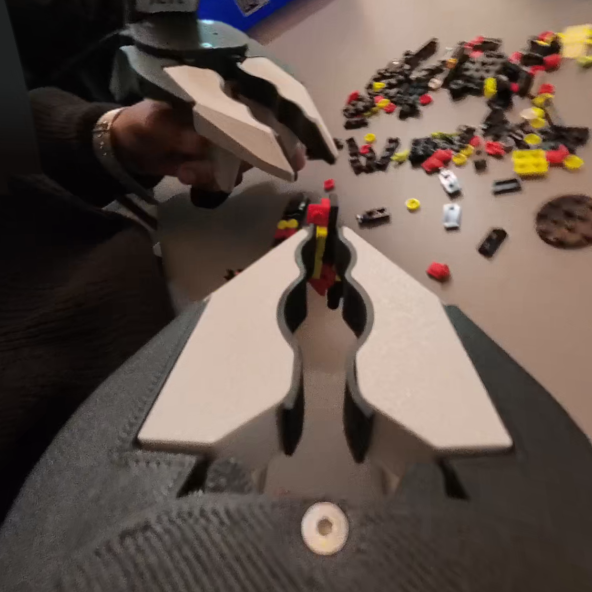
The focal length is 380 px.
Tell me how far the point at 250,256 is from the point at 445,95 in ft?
0.631

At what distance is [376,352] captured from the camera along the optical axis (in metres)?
0.081

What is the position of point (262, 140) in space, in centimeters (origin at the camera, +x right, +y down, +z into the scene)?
(-1.6, -7.8, 18.9)

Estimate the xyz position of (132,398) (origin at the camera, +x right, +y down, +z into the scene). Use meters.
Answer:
(-0.030, 0.019, 0.076)

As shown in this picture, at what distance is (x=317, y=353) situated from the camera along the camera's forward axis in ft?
0.732

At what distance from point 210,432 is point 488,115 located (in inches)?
10.21

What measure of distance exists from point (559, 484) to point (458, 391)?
0.020 metres

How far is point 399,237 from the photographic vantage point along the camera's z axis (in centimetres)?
23.2

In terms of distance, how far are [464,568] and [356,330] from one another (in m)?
0.066

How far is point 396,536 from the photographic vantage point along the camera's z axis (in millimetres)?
51

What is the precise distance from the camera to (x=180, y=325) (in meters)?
0.091

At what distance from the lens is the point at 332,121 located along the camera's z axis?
323 millimetres

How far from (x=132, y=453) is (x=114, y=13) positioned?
1155 mm

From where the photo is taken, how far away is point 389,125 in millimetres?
286

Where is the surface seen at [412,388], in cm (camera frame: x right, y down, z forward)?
(2.3, 1.7, 7.3)

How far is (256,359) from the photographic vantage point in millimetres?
81

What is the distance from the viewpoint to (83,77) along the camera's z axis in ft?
3.229
